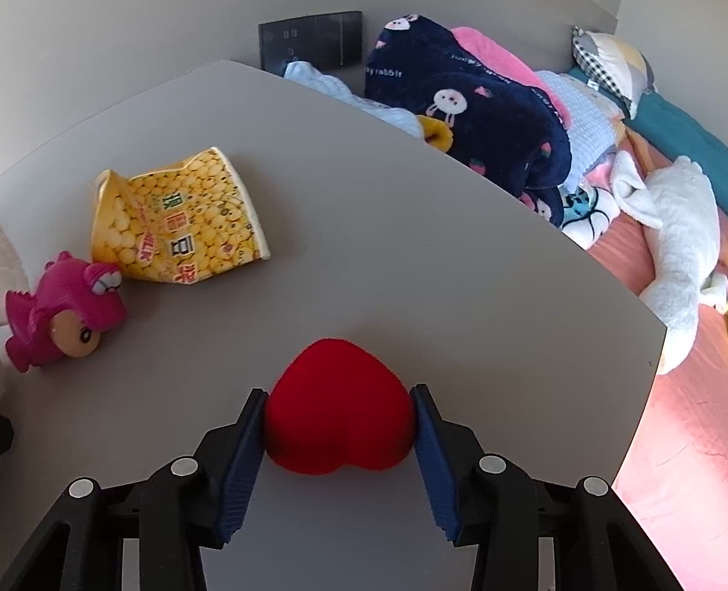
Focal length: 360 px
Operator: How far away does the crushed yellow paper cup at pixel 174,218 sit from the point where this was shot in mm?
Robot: 158 millimetres
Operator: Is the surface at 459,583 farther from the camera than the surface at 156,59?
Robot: no
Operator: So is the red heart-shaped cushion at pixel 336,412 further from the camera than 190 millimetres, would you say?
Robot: no
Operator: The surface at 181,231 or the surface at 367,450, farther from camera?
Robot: the surface at 181,231
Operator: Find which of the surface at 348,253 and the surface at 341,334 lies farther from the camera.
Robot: the surface at 348,253
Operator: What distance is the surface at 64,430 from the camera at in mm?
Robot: 104 millimetres
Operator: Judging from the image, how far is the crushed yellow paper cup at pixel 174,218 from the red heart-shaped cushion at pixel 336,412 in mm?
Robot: 127 millimetres
